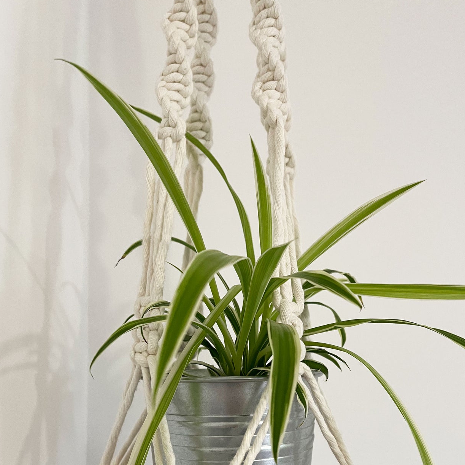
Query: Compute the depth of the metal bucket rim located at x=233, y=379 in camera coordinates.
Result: 56.1 cm
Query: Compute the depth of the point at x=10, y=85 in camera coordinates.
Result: 67.8 cm
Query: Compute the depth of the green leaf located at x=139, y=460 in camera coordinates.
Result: 48.9 cm
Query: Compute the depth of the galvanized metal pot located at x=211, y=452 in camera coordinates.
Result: 56.8 cm
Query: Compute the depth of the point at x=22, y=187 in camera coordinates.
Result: 70.5 cm
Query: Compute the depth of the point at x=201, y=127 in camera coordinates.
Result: 70.4 cm
